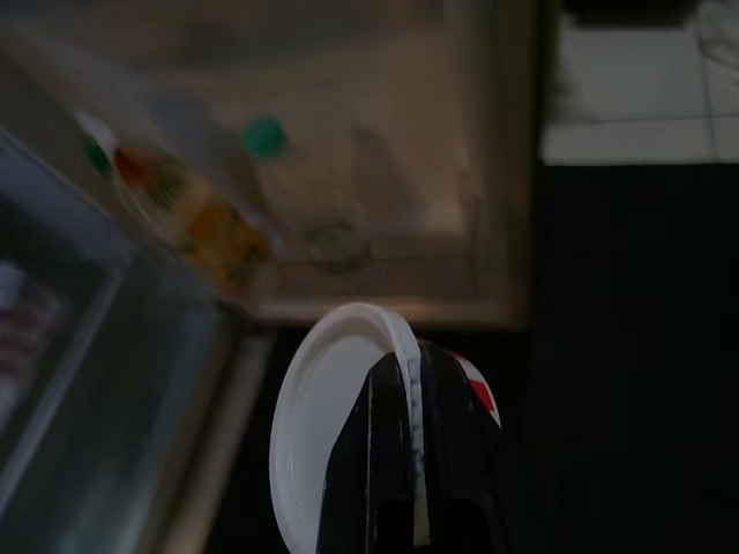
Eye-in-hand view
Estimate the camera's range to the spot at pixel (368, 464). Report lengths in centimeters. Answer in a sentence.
From the lens, the spot at pixel (368, 464) is about 7.3 cm away.
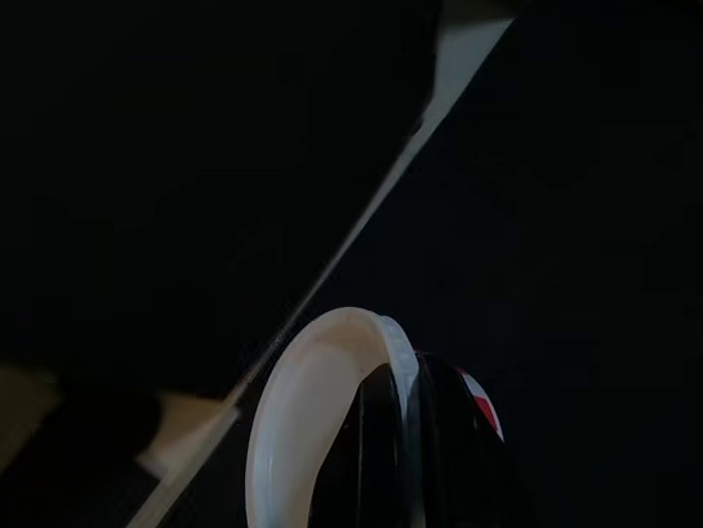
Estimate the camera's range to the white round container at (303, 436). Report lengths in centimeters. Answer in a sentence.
From the lens, the white round container at (303, 436) is about 14.8 cm away.
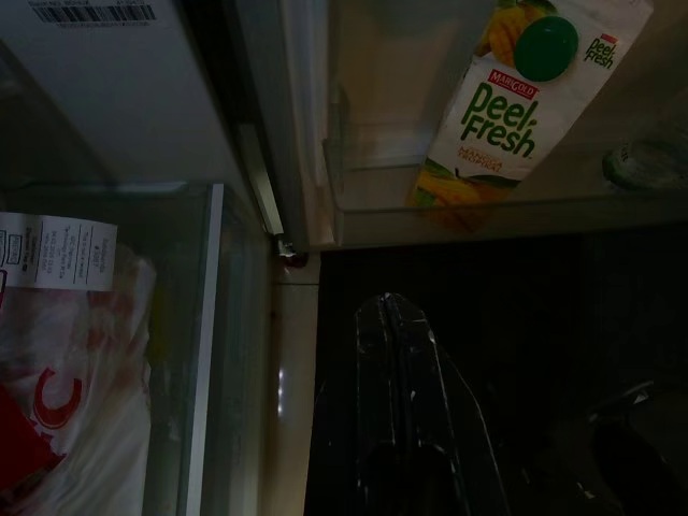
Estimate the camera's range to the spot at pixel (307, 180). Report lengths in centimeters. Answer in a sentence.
From the lens, the spot at pixel (307, 180) is about 39.1 cm away.
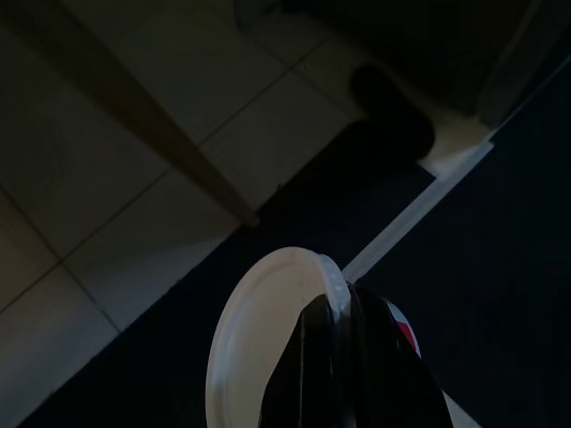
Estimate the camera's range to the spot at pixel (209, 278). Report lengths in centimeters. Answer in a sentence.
From the lens, the spot at pixel (209, 278) is about 74.7 cm away.
